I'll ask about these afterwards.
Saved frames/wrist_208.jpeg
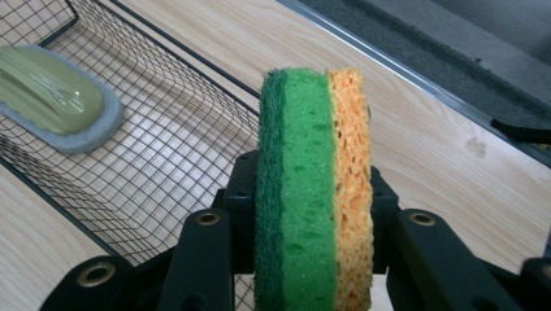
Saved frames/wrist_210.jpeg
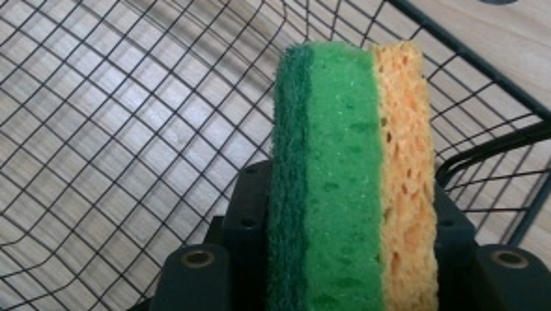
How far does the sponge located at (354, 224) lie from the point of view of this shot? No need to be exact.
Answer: 6 cm.
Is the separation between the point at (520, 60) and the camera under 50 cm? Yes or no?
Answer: Yes.
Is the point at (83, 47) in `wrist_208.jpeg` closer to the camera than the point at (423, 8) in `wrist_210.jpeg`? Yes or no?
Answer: No.
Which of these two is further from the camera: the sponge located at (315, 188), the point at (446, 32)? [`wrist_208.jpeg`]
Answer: The point at (446, 32).
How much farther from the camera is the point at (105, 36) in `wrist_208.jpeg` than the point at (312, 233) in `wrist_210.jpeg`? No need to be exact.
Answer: 27 cm.
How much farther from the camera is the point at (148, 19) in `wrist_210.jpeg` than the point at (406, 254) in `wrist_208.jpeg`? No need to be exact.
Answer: 12 cm.
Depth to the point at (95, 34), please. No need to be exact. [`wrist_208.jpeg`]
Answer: 33 cm.
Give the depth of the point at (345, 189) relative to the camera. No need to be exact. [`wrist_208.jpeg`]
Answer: 7 cm.
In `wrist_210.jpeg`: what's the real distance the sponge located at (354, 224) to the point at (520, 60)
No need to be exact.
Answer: 17 cm.
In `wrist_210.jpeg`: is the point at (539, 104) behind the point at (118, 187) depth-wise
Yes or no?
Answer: No.
